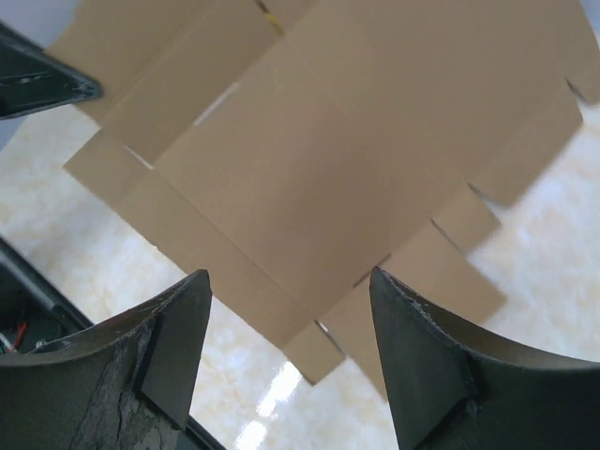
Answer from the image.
**Relative to the camera, is the spot at pixel (396,288) nearer than the spot at pixel (271,168)? Return a boolean.**
true

**How do the spot at pixel (272,255) and the spot at pixel (207,112) compare, which is closer to the camera?**
the spot at pixel (207,112)

**I need to know which is nearer the camera, the spot at pixel (247,198) or the spot at pixel (30,348).**
the spot at pixel (247,198)

**How far is the spot at pixel (81,170) from where the picture was taken in inches?**
13.5 inches

**Say how far the spot at pixel (30,348) is from the spot at pixel (207,112). (Unit: inches)**
18.3 inches

